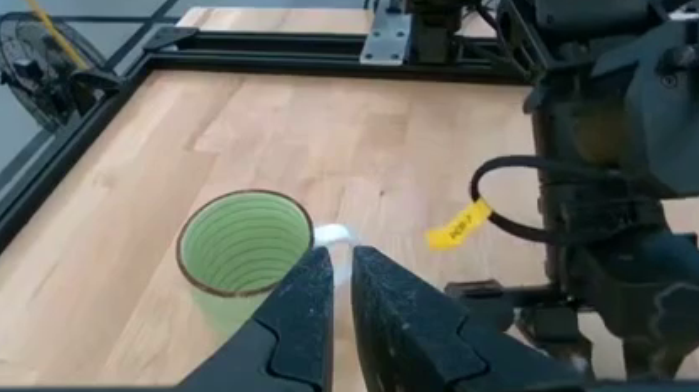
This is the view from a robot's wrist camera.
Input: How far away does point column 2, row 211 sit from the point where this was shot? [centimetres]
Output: About 49.8 centimetres.
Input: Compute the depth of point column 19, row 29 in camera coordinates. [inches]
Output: About 60.2 inches.
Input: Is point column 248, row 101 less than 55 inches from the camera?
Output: Yes.
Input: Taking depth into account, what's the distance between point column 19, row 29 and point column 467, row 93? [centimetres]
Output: About 150.2 centimetres.
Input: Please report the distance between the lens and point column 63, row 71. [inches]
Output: About 64.7 inches.
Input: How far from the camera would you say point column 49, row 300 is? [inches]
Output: About 17.3 inches.
